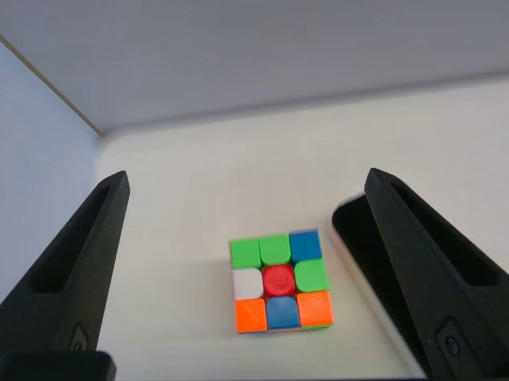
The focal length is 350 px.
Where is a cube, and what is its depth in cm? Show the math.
Location: (280, 281)
Edges: (275, 234), (285, 330)
Apparent span = sqrt((285 - 275)^2 + (330 - 234)^2) = 97 px
Real span ≈ 5.7 cm
Depth = focal length * real span / apparent span = 350 * 5.7 / 97 = 20.6 cm
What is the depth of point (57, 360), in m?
0.058
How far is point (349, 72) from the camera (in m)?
0.287
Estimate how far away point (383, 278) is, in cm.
22.4
